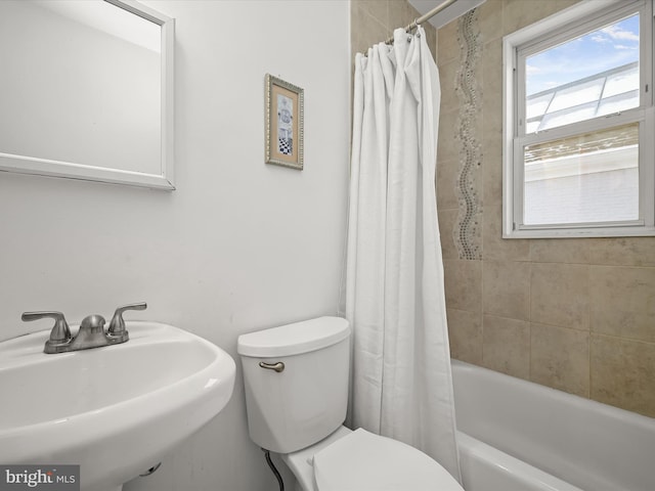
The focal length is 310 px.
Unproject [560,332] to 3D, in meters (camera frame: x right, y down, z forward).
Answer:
(1.11, 0.42, 1.46)

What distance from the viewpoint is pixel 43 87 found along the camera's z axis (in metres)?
0.73

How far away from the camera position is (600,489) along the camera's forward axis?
1237 millimetres

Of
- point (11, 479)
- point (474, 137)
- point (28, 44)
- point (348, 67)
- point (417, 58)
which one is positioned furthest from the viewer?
point (474, 137)

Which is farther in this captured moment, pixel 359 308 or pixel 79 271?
pixel 359 308

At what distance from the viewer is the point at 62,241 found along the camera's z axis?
75 cm

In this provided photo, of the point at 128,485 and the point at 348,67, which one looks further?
the point at 348,67

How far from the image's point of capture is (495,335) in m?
1.66

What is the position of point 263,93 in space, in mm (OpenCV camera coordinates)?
(-234, -557, 1124)

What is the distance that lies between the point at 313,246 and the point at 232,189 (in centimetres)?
42

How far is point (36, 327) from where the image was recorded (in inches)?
28.3

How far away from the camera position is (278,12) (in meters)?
1.18

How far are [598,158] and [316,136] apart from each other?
1.31 metres

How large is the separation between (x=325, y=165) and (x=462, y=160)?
0.93m

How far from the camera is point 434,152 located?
1.20m

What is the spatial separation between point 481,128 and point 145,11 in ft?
5.30

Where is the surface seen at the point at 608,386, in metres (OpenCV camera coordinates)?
(1.22, 0.61, 1.33)

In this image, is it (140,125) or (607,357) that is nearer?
(140,125)

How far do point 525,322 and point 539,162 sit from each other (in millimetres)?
831

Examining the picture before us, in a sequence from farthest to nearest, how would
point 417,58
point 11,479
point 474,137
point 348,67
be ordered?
point 474,137
point 348,67
point 417,58
point 11,479

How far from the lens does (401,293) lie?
3.92 ft

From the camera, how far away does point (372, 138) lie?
135cm

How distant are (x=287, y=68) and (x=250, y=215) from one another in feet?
2.01
